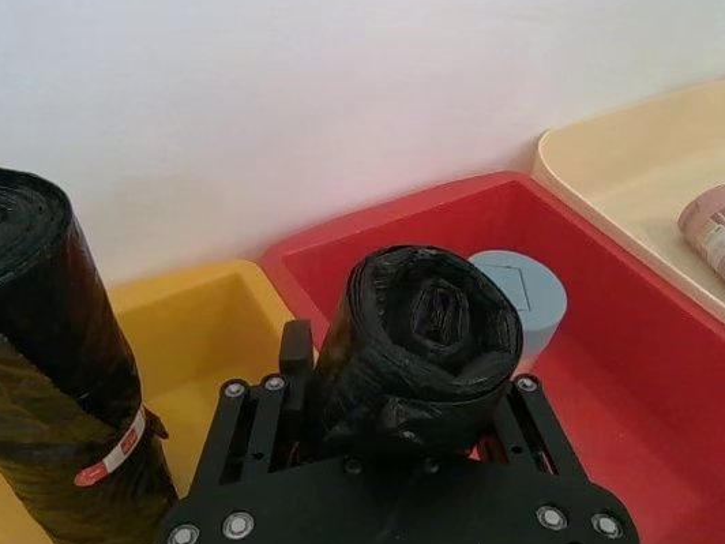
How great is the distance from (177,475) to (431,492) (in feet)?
0.509

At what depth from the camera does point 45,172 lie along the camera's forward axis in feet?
0.609

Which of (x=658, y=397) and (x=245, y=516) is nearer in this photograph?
(x=245, y=516)

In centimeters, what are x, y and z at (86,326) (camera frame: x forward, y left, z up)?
(12.9, 6.7, -1.3)

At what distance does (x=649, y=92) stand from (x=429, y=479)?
16.43 inches

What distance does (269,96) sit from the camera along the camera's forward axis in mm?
217

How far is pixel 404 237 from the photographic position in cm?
31.1

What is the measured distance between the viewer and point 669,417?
304mm

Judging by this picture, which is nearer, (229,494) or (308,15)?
(229,494)

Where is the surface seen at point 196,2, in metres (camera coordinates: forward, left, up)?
(0.180, 0.055, 0.089)

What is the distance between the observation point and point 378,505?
116mm

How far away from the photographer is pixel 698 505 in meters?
0.276

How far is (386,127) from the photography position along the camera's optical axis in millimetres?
270

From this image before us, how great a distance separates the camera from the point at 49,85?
168 mm

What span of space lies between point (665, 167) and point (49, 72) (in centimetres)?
51.2

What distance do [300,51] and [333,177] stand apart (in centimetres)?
6.7

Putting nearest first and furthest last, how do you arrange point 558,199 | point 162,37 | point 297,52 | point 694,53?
point 162,37 < point 297,52 < point 558,199 < point 694,53
